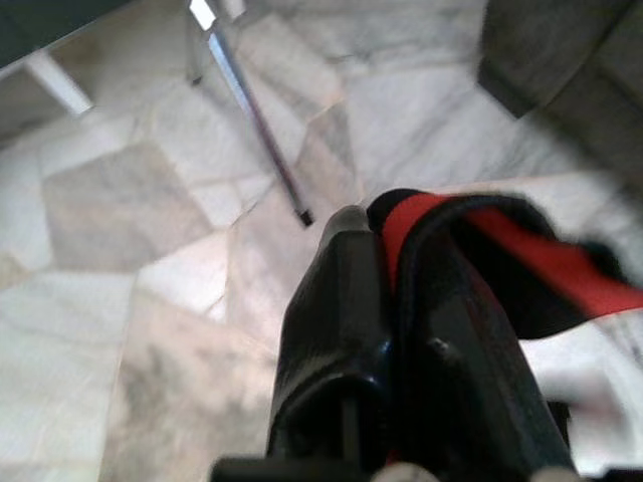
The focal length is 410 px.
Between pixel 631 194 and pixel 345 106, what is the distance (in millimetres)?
572

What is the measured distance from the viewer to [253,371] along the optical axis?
0.659 meters

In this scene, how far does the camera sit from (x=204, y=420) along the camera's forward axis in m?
0.636

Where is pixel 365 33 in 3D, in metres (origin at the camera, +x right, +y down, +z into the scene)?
(0.094, -0.436, 0.865)

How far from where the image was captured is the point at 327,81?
0.831m

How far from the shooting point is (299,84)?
83.0 centimetres

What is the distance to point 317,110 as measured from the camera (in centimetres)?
81.2

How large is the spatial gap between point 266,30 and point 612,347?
0.887 m

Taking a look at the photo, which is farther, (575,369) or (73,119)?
(73,119)

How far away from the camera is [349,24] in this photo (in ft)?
2.864

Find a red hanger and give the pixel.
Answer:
(524, 258)

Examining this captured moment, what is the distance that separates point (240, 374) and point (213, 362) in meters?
0.049

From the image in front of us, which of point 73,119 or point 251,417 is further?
point 73,119

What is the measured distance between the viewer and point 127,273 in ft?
2.360

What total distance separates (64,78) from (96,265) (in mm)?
350

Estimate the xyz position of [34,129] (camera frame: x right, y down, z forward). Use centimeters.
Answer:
(-57.9, -21.9, 81.8)

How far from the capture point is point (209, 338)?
67.6 cm
